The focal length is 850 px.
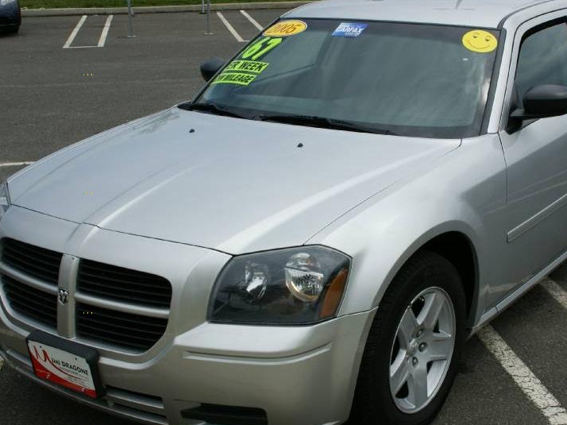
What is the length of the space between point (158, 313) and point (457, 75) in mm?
1945

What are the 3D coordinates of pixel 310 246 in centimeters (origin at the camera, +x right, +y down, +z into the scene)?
(9, 12, 295)

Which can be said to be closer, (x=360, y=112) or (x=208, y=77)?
(x=360, y=112)

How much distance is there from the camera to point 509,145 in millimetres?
3815

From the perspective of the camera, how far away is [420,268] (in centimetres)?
318

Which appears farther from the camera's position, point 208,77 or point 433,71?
point 208,77

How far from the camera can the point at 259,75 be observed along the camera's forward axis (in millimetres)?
4536

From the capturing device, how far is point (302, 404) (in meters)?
2.90

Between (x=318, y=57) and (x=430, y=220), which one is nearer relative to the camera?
(x=430, y=220)

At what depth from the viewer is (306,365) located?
285 centimetres

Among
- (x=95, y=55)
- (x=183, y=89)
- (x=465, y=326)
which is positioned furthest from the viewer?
(x=95, y=55)

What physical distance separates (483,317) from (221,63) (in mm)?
2332

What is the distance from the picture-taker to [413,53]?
13.7 feet

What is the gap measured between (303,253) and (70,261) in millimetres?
836

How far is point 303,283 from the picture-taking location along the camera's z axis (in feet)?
9.49

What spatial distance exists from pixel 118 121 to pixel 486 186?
6299 mm

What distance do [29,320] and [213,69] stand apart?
7.61 ft

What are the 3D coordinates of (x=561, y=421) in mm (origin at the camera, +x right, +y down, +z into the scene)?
(1154, 867, 3474)

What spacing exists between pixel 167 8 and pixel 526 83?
15838mm

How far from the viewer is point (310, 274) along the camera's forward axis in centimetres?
290

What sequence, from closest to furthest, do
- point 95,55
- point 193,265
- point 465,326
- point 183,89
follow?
point 193,265
point 465,326
point 183,89
point 95,55

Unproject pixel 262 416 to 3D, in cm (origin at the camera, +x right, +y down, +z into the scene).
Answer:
(-7, 70, 293)

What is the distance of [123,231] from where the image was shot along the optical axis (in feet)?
10.1
